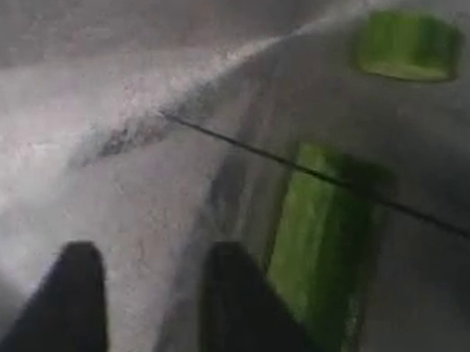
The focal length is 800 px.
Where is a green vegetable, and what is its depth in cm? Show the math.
Location: (401, 44)
Endpoints: (357, 35), (459, 56)
Span in the image = √((459 − 357)² + (56 − 35)²) = 104 px
Physical span ≈ 2.9 cm
Distance from the camera = focal length × physical span / span in the image = 800 × 2.9 / 104 = 22.3 cm
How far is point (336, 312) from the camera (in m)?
0.219
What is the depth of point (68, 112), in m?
0.228
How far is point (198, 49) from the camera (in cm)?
23.0
